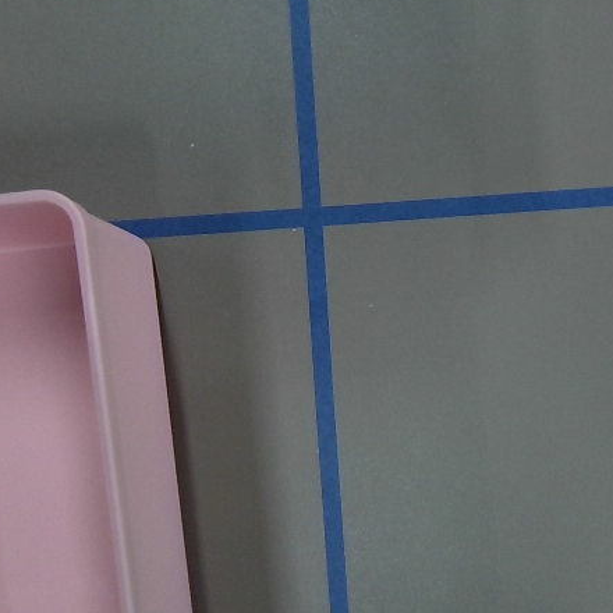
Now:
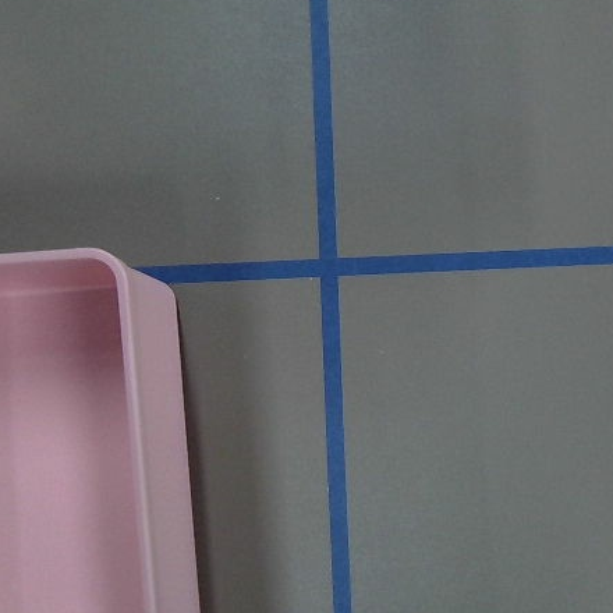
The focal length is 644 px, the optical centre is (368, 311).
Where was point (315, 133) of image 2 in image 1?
[294, 72]
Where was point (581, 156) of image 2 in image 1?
[581, 90]
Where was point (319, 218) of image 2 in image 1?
[301, 164]
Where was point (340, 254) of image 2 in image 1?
[325, 202]
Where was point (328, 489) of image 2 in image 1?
[318, 451]
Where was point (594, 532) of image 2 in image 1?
[599, 491]
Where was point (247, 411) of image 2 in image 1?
[231, 371]
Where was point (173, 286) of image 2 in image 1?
[148, 240]
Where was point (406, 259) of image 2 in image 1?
[395, 206]
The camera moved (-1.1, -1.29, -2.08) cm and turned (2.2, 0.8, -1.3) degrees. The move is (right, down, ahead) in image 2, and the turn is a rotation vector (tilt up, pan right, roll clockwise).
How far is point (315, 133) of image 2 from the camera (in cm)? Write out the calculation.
Match in image 1: (294, 72)
Lens distortion: small
Corrected for the turn = (294, 72) rotated by (-2.2, -0.8, 1.3) degrees = (291, 98)
Parallax in y = 98 - 133 = -35 px
Pixels from centre = 98 - 311 = -213 px
Depth = (focal length × move down - pixels from centre × move ahead) / parallax = (644 × (-1.29) - (-213) × (-2.08)) / (-35) = (-830.76 - 443.04) / (-35) = -1273.8 / (-35) = 36.4 cm
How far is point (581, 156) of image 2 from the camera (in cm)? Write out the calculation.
Match in image 1: (581, 90)
Lens distortion: small
Corrected for the turn = (581, 90) rotated by (-2.2, -0.8, 1.3) degrees = (573, 123)
Parallax in y = 123 - 156 = -33 px
Pixels from centre = 123 - 311 = -188 px
Depth = (focal length × move down - pixels from centre × move ahead) / parallax = (644 × (-1.29) - (-188) × (-2.08)) / (-33) = (-830.76 - 391.04) / (-33) = -1221.8 / (-33) = 37.0 cm
